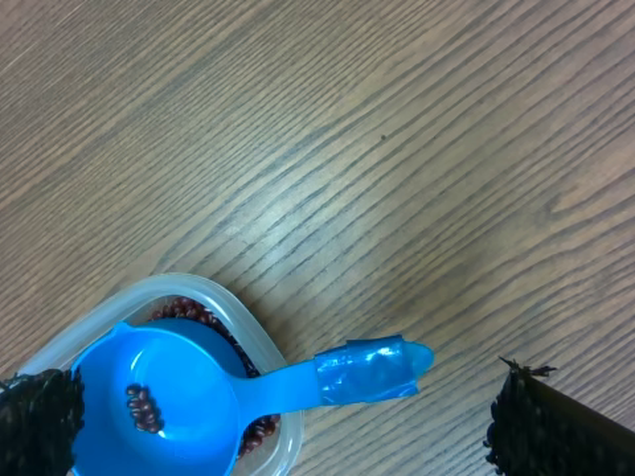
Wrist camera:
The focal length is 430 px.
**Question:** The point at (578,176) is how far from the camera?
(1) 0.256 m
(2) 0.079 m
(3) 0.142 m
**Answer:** 1

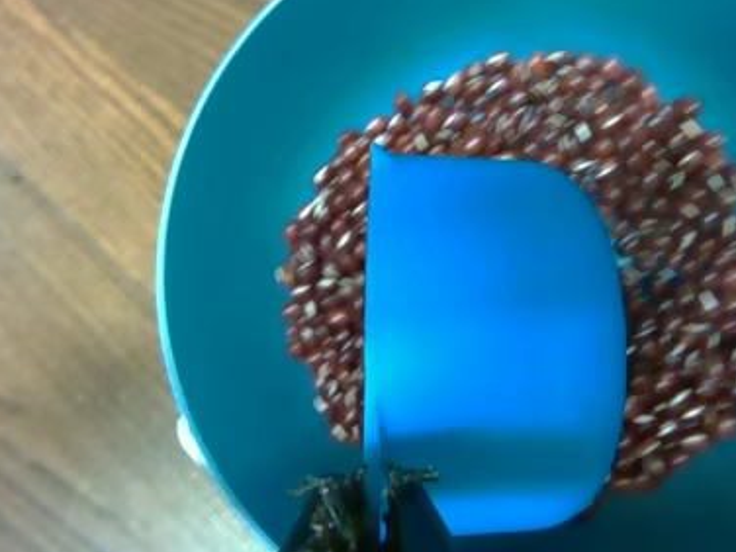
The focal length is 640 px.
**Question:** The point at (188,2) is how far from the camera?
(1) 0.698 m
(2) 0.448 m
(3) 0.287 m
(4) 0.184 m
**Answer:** 3

